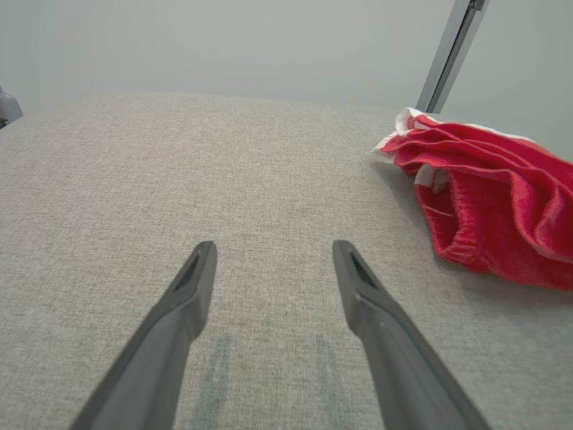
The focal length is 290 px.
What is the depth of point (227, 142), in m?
0.273
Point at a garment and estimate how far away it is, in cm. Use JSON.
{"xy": [536, 221], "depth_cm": 12.6}
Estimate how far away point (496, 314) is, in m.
0.157
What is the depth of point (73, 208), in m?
0.198
